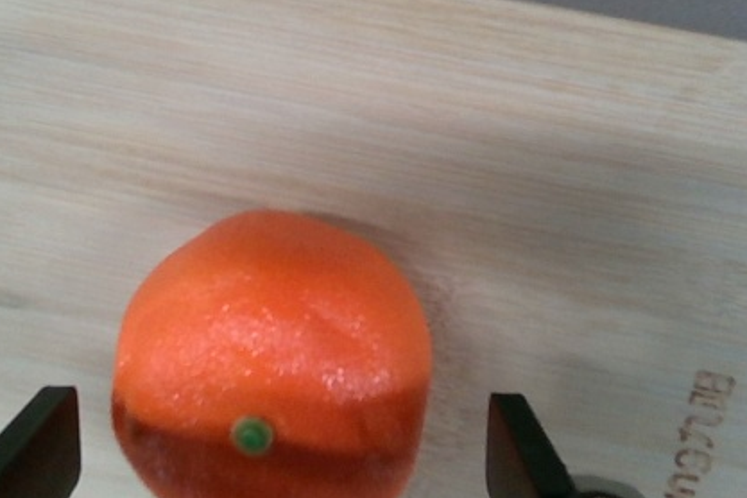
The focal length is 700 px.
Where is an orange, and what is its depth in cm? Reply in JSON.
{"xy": [273, 386], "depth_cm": 13.7}
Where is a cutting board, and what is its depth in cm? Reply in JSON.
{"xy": [627, 210], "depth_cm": 17.8}
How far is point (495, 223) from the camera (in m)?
0.182
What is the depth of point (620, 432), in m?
0.187
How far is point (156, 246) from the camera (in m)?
0.192
